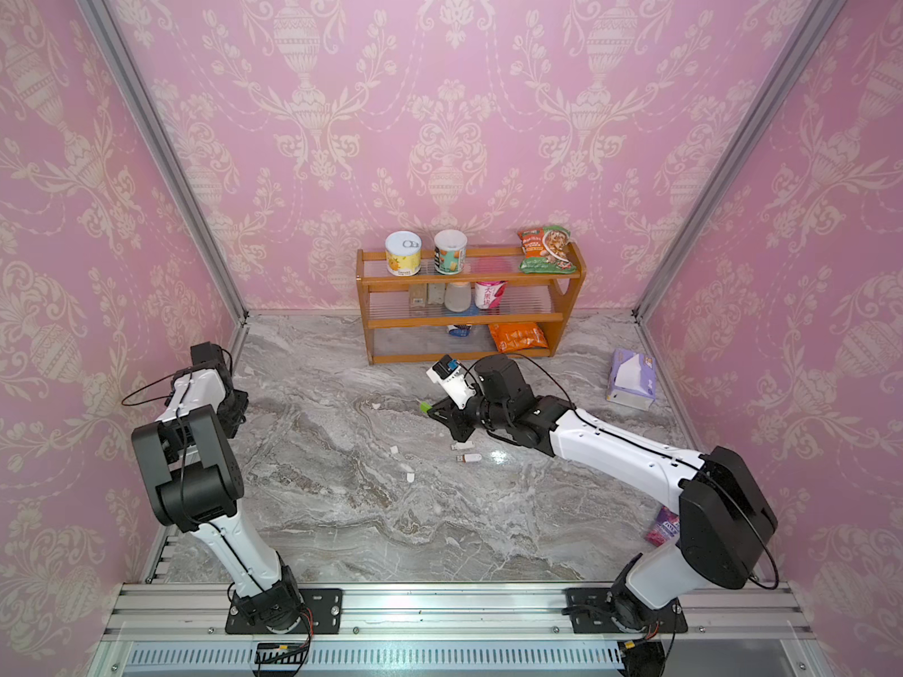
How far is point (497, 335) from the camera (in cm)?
112.5
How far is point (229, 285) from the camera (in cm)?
117.1
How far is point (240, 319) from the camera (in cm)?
126.0
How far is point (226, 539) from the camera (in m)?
0.553
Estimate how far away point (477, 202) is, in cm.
98.8
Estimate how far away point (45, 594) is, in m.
0.627
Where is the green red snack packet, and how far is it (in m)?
(546, 250), 0.888 m
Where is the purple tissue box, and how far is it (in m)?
(632, 382), 0.998 m
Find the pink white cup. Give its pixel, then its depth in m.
(489, 295), 0.984 m
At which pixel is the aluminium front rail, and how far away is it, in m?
(121, 611), 0.781 m
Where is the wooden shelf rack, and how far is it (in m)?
(495, 307), 0.995 m
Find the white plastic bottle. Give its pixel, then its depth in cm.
(457, 294), 100.7 cm
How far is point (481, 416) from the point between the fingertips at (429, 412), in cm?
14.5
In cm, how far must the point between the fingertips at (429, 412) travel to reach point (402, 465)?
18.2
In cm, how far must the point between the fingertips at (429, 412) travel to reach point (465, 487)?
20.5
